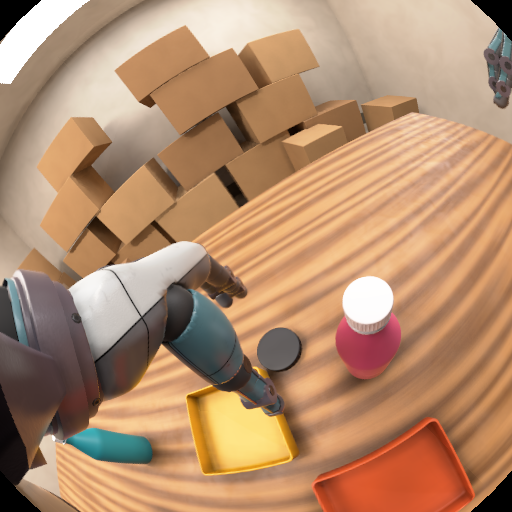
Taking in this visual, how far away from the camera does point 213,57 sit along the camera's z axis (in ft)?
3.228

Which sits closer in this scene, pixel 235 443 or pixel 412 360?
pixel 412 360

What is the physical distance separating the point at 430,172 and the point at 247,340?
54.2 centimetres

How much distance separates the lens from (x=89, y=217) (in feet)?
4.566

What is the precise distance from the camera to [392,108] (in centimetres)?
125.4

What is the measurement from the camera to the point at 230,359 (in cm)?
10.1

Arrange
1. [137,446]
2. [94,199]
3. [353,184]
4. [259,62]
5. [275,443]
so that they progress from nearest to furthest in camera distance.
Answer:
[275,443]
[137,446]
[353,184]
[259,62]
[94,199]

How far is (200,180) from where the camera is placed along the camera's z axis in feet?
5.423

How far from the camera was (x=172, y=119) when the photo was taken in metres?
1.214

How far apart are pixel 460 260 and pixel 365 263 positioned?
0.169m

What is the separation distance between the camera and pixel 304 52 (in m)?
1.105

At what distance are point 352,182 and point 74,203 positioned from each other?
2081 mm

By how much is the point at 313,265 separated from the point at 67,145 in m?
2.058

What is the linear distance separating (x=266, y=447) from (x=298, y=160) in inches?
71.20

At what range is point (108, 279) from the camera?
0.211ft

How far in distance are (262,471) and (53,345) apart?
29.5cm

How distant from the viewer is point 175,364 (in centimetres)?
34.3

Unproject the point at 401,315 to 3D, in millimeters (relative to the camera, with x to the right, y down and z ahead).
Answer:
(195, 80, 213)

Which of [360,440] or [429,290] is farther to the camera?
[429,290]

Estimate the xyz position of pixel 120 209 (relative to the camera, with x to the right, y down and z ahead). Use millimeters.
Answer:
(-1219, -418, 1495)

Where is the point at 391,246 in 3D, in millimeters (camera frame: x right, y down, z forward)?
(225, -16, 282)

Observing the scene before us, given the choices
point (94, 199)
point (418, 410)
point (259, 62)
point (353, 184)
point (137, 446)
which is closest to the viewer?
point (418, 410)

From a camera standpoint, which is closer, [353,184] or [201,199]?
[353,184]
